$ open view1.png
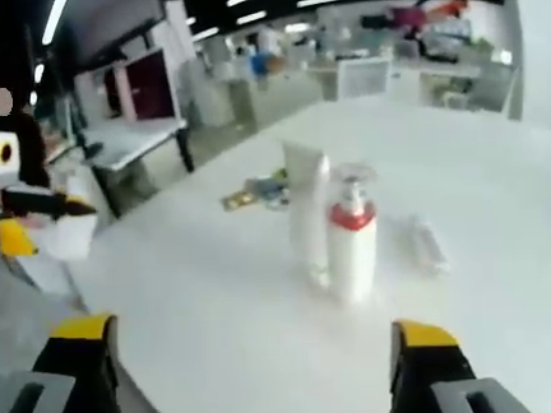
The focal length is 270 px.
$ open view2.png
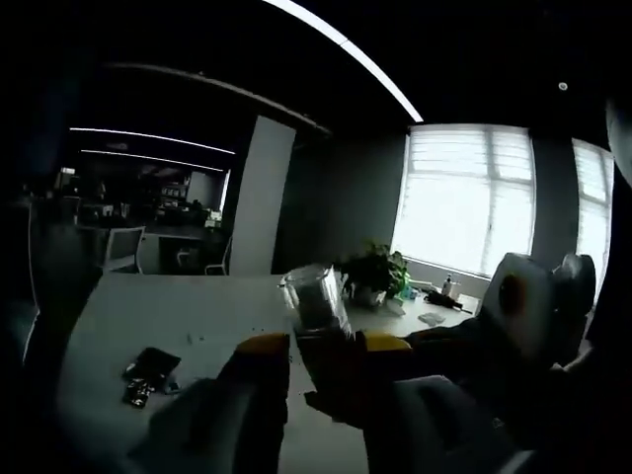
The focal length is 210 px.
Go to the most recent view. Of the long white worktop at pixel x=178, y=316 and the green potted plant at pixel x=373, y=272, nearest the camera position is the long white worktop.
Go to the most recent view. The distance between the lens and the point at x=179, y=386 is 30 cm.
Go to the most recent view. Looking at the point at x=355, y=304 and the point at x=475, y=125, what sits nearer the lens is the point at x=355, y=304.
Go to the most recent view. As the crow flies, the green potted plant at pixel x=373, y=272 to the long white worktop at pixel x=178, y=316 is 91 cm.
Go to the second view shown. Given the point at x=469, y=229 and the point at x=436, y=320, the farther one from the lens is the point at x=469, y=229.
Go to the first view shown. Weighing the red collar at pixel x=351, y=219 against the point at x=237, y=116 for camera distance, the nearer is the red collar at pixel x=351, y=219.
